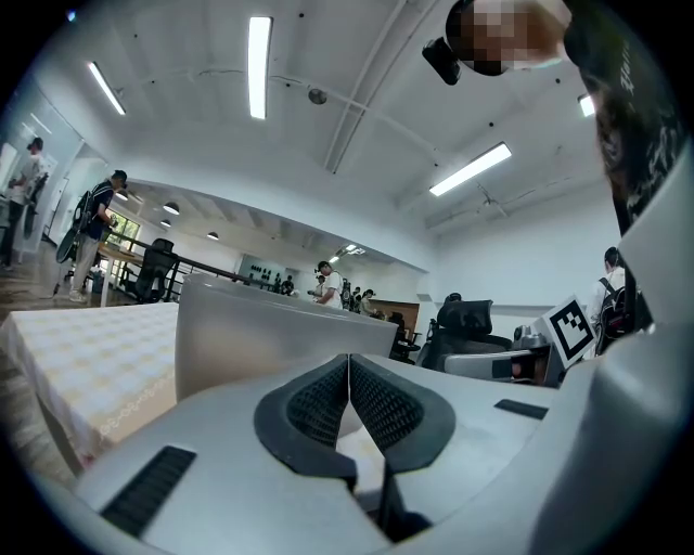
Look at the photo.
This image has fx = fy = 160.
Input: what is distance of the spot at <319, 208> to the camera
Report lengths in m.
Output: 3.39
Input: Estimate how far from the lens the spot at <200, 229> is. Report lengths in m.
Output: 4.99
Input: Relative to the spot at <246, 176>, how far back does the spot at <400, 228> sit (m)?
Output: 1.17
Input: Compute the depth of the spot at <432, 227> in camera coordinates. Report lengths in m.
Output: 4.10
Input: distance from camera to the spot at <427, 182> (m)?
Output: 3.11
